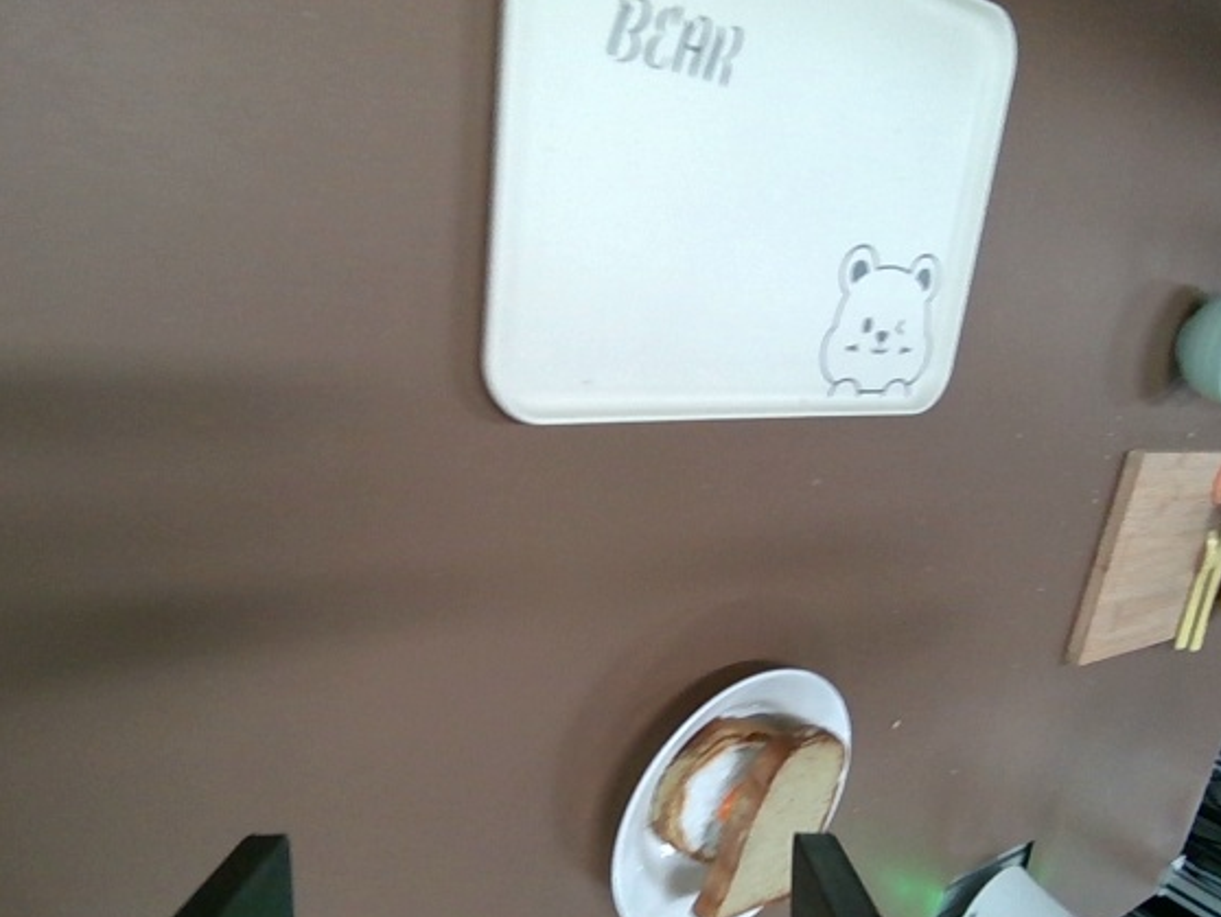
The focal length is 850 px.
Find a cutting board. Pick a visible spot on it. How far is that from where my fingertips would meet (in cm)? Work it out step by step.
Where the fingertips would meet: at (544, 851), depth ≈ 16.4 cm
Cutting board: at (1163, 515), depth ≈ 92.0 cm
Forward = object depth − fingertip depth = 92.0 − 16.4 = 75.6 cm
Right of the fingertips ≈ 62.9 cm
Down from the fingertips ≈ -8.0 cm
Distance = √(forward² + right² + down²) = √(75.6² + 62.9² + (-8.0)²) = 98.7 cm
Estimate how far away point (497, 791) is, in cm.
51.9
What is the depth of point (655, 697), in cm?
57.3
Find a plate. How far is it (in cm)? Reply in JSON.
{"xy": [657, 883], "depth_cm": 61.9}
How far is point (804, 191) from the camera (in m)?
0.508
